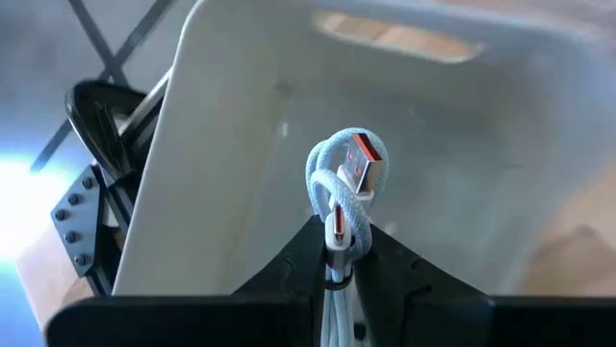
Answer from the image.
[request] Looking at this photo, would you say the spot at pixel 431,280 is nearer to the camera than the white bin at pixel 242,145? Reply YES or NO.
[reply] YES
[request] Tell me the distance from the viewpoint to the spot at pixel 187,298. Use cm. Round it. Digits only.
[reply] 4
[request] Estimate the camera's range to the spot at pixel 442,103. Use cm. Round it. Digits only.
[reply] 17
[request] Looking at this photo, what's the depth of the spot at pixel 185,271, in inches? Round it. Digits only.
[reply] 7
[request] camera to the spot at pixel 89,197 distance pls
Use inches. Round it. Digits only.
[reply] 9
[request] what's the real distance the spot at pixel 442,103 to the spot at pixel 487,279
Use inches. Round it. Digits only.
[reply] 4
